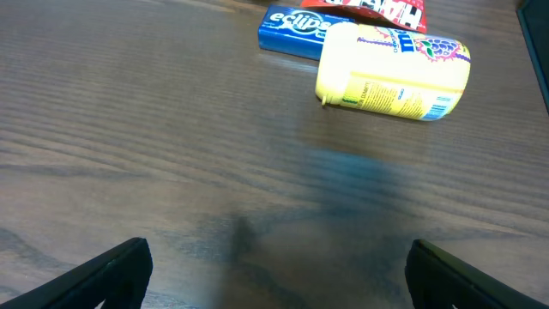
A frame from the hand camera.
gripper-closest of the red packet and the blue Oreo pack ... the blue Oreo pack
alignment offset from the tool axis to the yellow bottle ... right: 7 cm / up: 4 cm
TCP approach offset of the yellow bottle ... 11 cm
